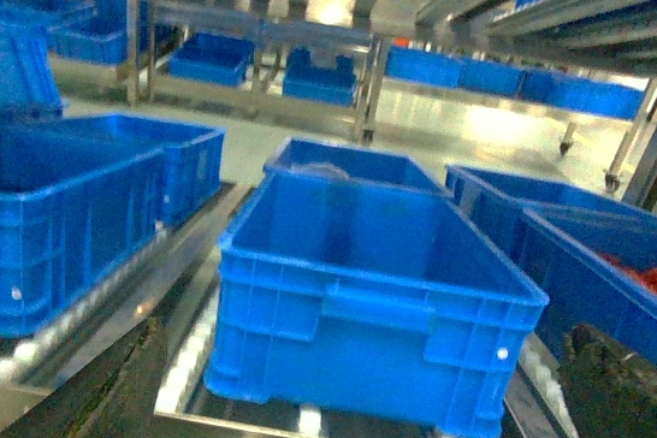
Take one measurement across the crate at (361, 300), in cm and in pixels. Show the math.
Real span ≈ 29.2 cm
Endpoints: (222, 277), (532, 329)
Span in pixels = √((532 − 222)² + (329 − 277)²) = 314 px
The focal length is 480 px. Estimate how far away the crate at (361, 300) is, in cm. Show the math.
Distance = focal length × real span / span in pixels = 480 × 29.2 / 314 = 44.6 cm
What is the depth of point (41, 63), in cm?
115.7
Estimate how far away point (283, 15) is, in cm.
108.1
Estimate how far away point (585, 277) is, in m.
0.63
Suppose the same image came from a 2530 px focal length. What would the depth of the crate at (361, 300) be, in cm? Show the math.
Distance = focal length × real span / span in pixels = 2530 × 29.2 / 314 = 235.3 cm
